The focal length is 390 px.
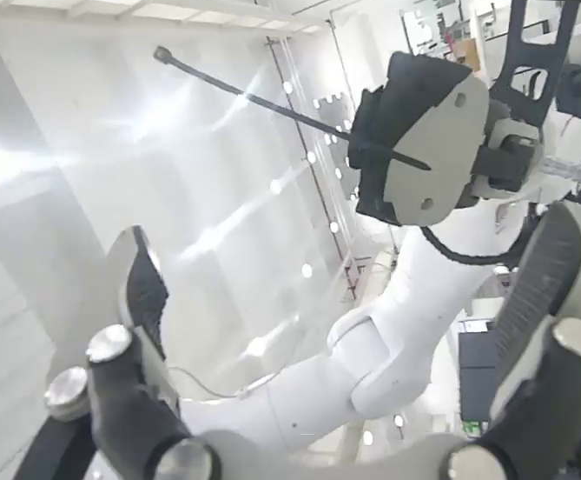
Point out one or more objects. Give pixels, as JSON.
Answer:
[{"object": "zip tie", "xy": [259, 102]}]

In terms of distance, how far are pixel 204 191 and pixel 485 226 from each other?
544.9cm

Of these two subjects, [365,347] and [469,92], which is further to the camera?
[365,347]

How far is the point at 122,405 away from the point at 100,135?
523.4 cm

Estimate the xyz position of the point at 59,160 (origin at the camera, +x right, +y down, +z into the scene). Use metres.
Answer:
(-2.454, -0.898, 4.428)

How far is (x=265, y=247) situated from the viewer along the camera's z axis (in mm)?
6240

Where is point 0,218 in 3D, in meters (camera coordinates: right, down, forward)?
(-2.916, -0.262, 4.334)

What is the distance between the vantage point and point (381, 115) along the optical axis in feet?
0.414

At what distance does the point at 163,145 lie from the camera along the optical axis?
516.9 cm

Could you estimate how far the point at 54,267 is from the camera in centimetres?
467.1

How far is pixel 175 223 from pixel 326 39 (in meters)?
4.606

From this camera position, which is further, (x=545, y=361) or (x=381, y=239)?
(x=381, y=239)

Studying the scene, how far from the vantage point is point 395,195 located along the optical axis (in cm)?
13.4

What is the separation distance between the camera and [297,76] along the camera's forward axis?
7.347 m

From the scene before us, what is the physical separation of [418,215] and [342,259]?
25.255 ft

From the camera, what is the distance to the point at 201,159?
219.45 inches

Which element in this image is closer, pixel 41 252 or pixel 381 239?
pixel 41 252

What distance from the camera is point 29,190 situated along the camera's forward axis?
14.765ft
